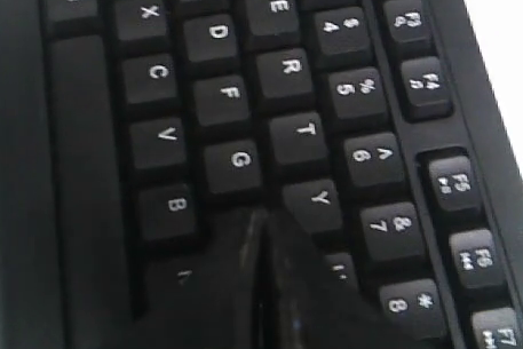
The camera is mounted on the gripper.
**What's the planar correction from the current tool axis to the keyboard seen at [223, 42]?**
left by 1.0 centimetres, up by 3.9 centimetres

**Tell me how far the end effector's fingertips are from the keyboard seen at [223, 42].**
7.1 centimetres

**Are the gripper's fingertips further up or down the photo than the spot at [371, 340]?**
up

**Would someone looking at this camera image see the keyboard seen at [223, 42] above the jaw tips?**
yes

